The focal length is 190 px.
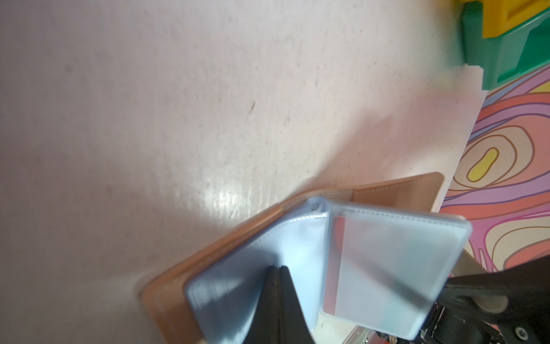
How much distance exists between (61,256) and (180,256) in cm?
2.9

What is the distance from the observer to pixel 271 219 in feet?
0.29

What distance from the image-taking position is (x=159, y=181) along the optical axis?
0.06 meters

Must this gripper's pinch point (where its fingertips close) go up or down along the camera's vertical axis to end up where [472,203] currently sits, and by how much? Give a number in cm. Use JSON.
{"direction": "down", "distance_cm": 4.1}

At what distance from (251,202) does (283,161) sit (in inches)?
0.81

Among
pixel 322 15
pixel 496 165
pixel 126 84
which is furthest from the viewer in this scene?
pixel 496 165

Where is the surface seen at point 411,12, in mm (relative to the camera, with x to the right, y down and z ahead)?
(80, -86, 112)

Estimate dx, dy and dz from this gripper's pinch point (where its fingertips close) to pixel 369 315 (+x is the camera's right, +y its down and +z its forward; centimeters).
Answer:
(6.2, 4.0, 3.3)

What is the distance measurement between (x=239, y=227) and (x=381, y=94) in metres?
0.11

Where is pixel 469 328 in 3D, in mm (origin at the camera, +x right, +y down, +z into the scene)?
(333, 257, 330)

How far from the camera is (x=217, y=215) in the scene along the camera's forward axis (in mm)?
71

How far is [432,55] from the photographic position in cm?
15.8

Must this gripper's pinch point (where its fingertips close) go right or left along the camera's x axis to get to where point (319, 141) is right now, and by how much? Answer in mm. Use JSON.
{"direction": "right", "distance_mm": 22}

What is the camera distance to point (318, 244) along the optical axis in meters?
0.11

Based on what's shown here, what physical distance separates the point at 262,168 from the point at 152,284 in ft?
0.17

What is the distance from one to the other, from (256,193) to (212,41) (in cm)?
5.1

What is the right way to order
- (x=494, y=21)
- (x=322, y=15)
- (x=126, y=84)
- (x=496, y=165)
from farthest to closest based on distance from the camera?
(x=496, y=165) > (x=494, y=21) > (x=322, y=15) > (x=126, y=84)

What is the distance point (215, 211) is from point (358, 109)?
0.288ft

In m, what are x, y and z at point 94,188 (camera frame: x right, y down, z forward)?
(-0.044, 0.004, 0.046)

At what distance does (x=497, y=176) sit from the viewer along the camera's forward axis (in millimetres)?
511

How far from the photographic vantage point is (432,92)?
0.616 ft

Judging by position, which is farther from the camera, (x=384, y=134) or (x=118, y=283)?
(x=384, y=134)

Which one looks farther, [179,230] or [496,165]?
[496,165]

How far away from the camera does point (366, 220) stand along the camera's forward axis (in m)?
0.10

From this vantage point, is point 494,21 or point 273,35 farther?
point 494,21

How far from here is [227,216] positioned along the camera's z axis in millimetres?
74

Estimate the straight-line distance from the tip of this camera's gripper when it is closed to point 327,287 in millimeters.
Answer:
52
